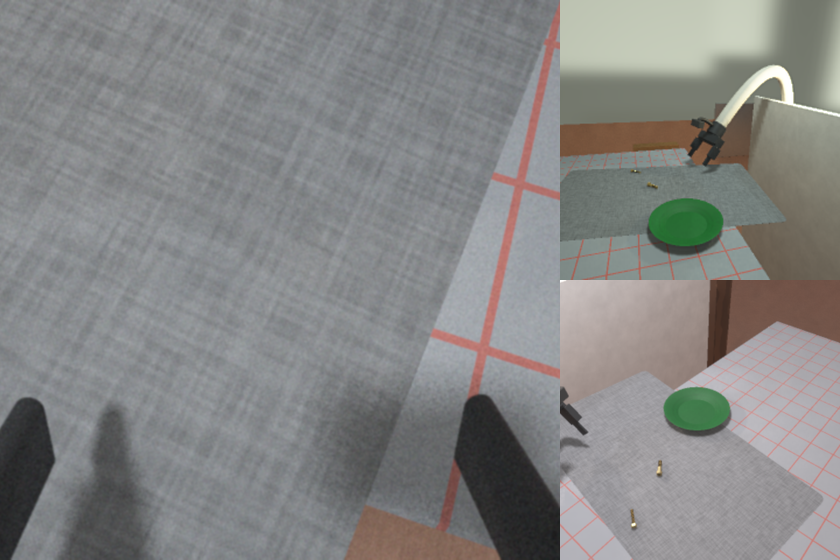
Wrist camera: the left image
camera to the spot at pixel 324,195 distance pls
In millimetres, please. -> 169 millimeters
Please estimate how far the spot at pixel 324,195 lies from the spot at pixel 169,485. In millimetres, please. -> 96 millimeters
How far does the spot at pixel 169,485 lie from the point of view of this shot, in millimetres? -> 145 millimeters
